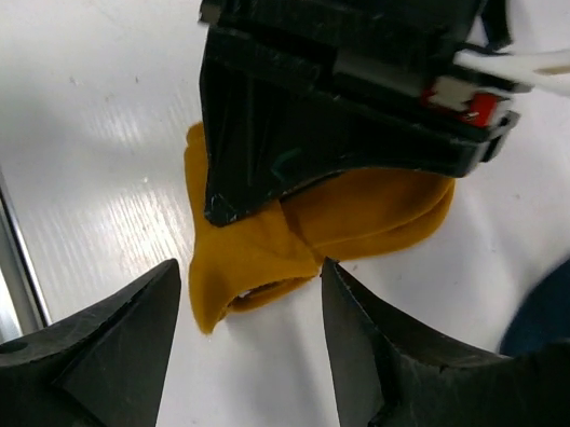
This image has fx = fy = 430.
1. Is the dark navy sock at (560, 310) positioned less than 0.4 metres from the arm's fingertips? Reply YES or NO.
YES
